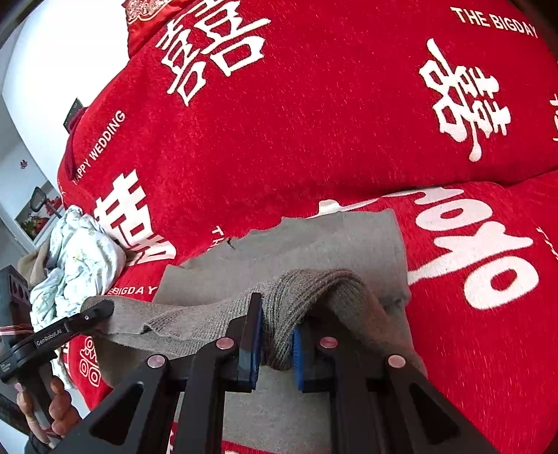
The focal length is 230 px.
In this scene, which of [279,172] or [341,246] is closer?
[341,246]

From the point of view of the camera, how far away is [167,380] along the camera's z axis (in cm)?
5.6

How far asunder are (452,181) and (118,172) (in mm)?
805

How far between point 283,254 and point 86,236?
0.66 meters

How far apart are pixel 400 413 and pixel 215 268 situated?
37.6 cm

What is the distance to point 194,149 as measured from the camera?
15.63 inches

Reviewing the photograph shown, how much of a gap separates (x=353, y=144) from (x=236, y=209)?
0.824 ft

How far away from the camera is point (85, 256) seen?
531 mm

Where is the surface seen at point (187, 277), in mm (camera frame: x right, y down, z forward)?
(-175, 94, 399)

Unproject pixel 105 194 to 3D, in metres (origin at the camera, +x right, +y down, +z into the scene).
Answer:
(-0.563, -0.120, 0.573)

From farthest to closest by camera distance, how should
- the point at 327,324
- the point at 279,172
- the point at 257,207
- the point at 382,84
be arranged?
the point at 257,207 > the point at 279,172 > the point at 382,84 > the point at 327,324

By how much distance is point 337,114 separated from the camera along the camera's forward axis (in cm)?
29.8

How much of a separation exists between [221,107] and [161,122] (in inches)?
7.06

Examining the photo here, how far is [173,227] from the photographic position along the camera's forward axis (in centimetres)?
51.8

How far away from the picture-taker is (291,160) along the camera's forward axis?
347mm

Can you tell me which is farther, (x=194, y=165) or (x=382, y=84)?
(x=194, y=165)

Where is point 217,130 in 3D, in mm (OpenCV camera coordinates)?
(-107, -172, 367)

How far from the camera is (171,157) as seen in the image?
0.44 m

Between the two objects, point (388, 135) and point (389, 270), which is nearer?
point (389, 270)

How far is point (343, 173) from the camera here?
0.33m

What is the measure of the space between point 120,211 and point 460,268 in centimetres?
79.8

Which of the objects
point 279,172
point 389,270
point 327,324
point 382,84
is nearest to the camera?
point 327,324

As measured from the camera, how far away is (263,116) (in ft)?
1.10
